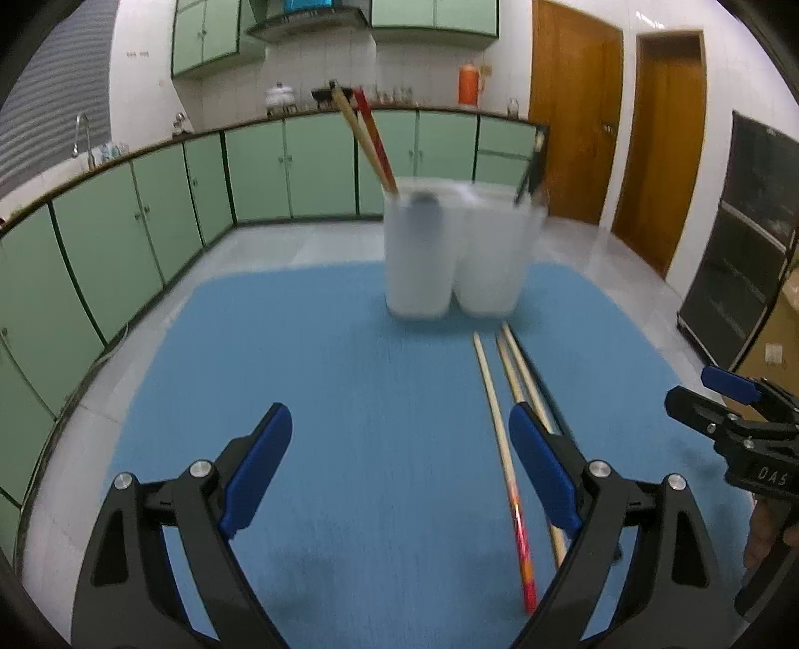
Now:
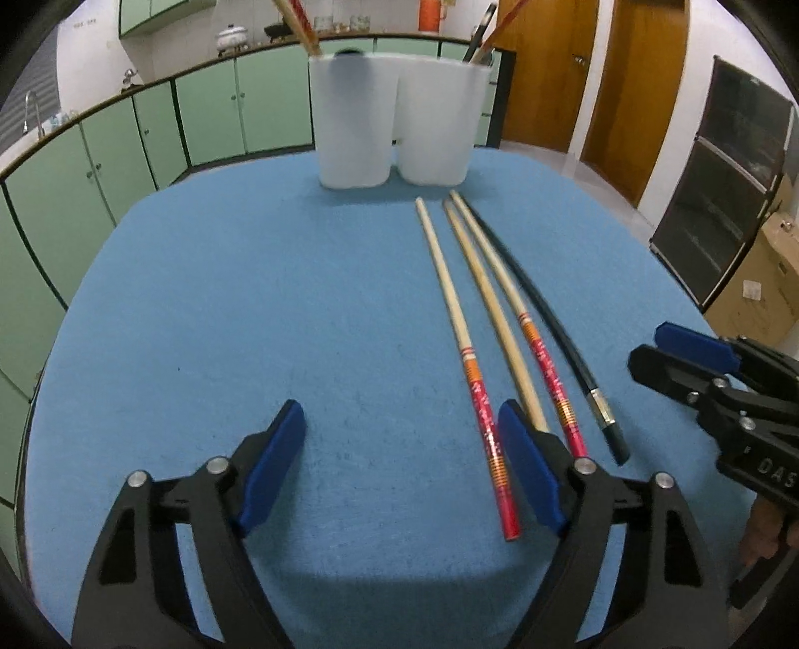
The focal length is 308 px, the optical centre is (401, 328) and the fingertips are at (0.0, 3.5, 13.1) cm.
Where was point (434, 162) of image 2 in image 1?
[489, 297]
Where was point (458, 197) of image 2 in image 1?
[509, 332]
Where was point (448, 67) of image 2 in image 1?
[505, 213]
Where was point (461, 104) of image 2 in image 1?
[517, 249]
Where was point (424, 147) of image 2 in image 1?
[481, 284]
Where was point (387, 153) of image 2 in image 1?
[449, 288]
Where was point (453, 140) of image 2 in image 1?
[507, 279]
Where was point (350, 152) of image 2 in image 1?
[417, 287]
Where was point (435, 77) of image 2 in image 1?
[494, 223]
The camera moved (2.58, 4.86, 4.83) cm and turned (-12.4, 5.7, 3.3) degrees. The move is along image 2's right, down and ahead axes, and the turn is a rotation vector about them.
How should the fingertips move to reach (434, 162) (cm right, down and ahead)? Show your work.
Same point in image 1: (489, 297)
Lens distortion: too large to triangulate
Depth by eye ≈ 24.5 cm
Right of the camera ≈ 3.0 cm
Down from the camera ≈ -14.8 cm
Offset = (right, down, depth) - fingertips = (3.0, -14.8, 24.5) - (0.0, 3.5, 13.1) = (3.0, -18.3, 11.4) cm
Between the fingers? no
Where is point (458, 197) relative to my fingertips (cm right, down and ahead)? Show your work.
Same point in image 1: (509, 332)
Lens distortion: too large to triangulate
Depth by eye ≈ 24.1 cm
Right of the camera ≈ 4.9 cm
Down from the camera ≈ -11.0 cm
Offset = (right, down, depth) - fingertips = (4.9, -11.0, 24.1) - (0.0, 3.5, 13.1) = (4.9, -14.5, 11.0) cm
Between the fingers? no
